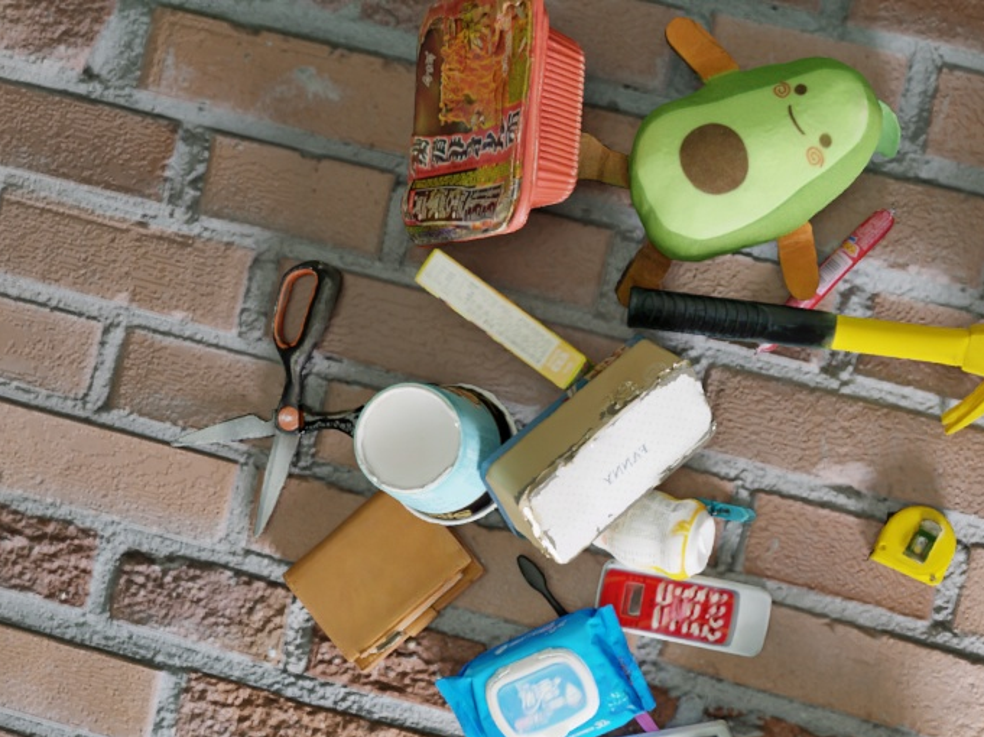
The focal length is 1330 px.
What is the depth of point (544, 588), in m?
1.044
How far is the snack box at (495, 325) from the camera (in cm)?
100.5
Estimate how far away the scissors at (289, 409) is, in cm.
105.5
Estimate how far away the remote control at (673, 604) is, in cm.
103.7
